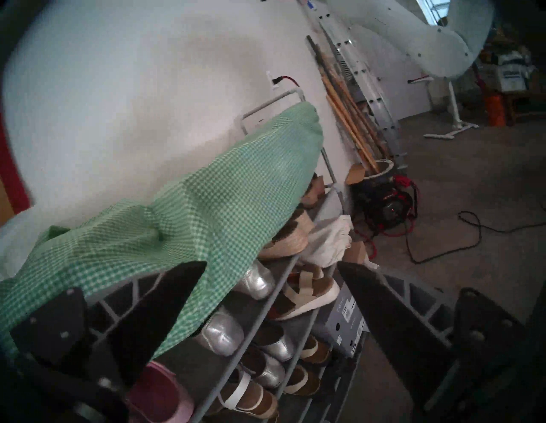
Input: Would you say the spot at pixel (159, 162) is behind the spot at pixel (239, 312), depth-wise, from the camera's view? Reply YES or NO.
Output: YES
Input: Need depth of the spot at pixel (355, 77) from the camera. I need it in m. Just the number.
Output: 1.77
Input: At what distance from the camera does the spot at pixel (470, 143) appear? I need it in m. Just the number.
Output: 1.82
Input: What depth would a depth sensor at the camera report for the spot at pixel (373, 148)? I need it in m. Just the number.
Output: 1.92
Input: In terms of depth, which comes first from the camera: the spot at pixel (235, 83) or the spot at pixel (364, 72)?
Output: spot at pixel (235, 83)
